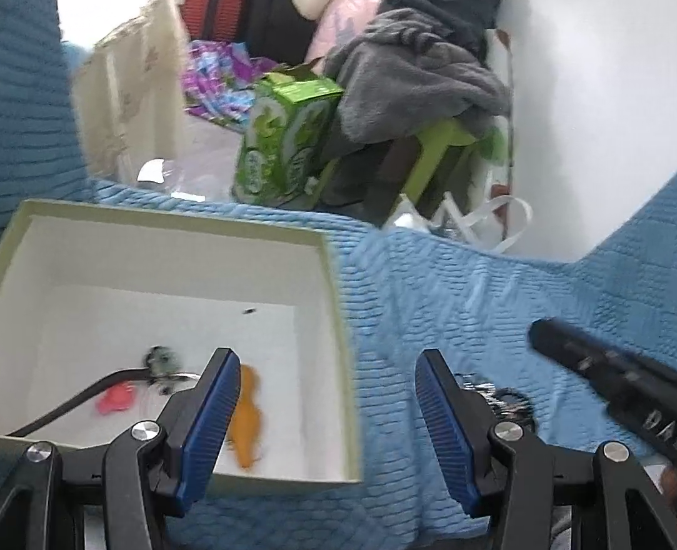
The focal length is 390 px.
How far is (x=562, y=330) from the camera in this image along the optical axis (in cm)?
16.7

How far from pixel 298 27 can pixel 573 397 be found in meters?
1.392

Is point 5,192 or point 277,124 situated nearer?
point 5,192

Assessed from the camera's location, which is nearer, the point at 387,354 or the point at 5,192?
the point at 5,192

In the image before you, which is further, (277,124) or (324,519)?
(277,124)

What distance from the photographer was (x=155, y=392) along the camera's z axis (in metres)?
0.274

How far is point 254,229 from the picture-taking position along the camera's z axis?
0.900 feet

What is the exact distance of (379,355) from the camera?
0.364 meters

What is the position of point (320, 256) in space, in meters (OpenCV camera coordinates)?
(-0.013, -0.014, 0.293)

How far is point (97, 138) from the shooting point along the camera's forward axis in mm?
421

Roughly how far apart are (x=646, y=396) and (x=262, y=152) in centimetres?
85.4

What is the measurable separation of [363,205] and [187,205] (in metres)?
0.767

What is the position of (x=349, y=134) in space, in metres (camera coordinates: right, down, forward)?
(0.025, -0.294, 0.768)

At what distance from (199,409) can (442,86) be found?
2.315 ft

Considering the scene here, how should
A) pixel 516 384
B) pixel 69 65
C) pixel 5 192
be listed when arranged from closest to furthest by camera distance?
pixel 5 192
pixel 69 65
pixel 516 384

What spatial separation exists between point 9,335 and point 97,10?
18.36 inches

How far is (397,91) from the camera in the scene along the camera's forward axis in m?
0.680

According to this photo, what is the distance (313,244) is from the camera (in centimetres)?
29.2

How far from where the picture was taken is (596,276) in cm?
52.1

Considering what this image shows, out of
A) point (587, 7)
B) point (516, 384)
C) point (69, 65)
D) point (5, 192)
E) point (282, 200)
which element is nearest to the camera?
point (5, 192)

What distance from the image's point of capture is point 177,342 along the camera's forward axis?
30.9 centimetres

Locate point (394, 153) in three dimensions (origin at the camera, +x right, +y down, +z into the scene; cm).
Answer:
(14.9, -32.2, 98.3)

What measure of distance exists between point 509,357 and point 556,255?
1.359 feet
